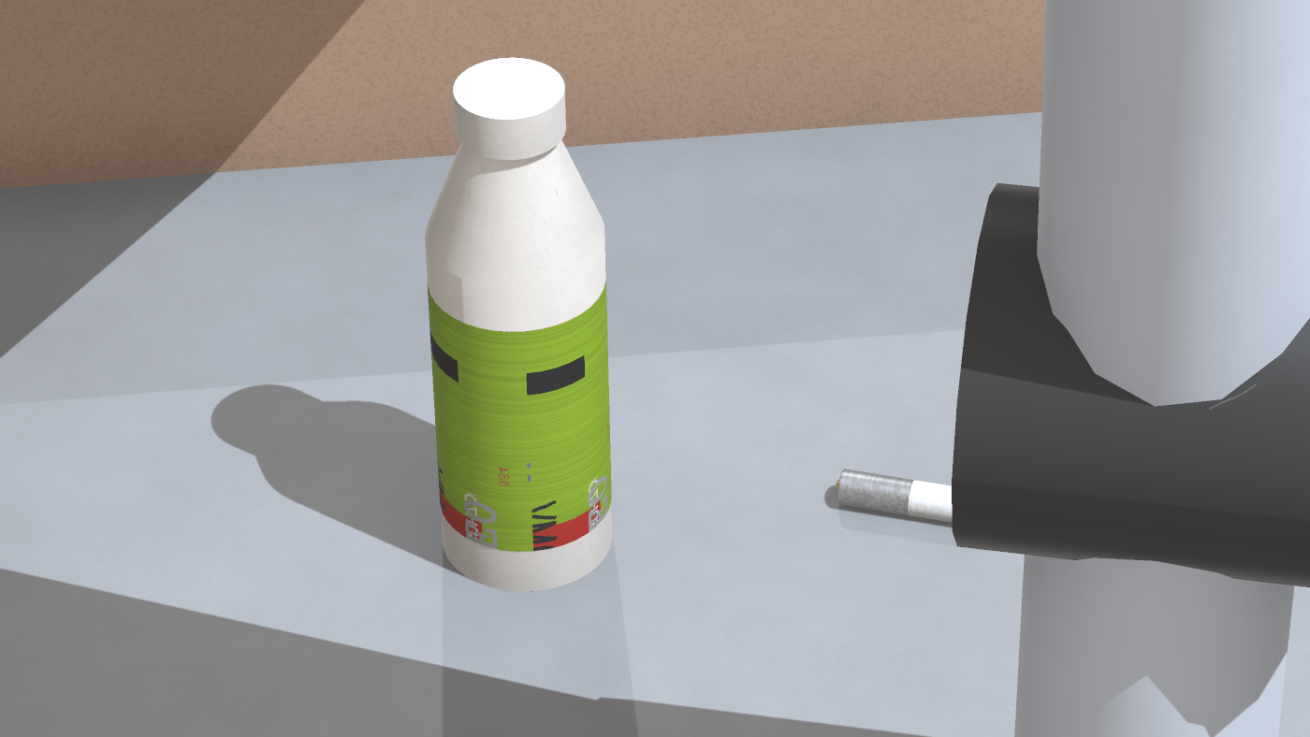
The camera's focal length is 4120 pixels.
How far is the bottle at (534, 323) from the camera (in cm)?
113.4
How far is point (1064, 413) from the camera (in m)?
0.901
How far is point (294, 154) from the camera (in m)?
1.348
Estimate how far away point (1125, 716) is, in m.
0.959
